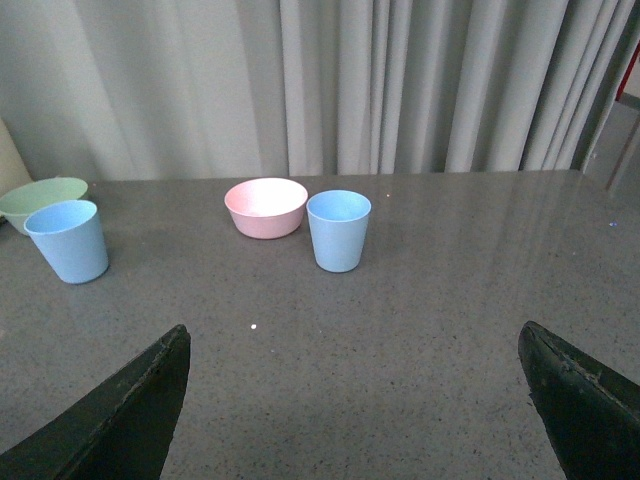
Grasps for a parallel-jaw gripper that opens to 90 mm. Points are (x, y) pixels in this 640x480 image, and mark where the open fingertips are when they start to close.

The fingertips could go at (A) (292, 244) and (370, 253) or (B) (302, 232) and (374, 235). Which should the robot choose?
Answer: B

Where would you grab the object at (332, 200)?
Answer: [[301, 224], [374, 226]]

